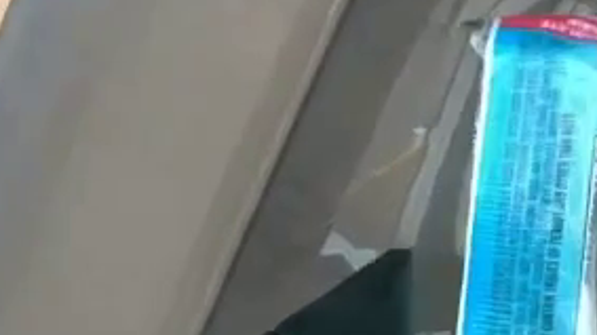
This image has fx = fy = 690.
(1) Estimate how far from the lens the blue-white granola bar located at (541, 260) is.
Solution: 127 mm
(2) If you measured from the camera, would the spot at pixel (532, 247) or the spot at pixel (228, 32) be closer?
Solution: the spot at pixel (532, 247)
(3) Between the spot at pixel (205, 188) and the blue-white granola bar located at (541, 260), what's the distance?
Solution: 90 mm
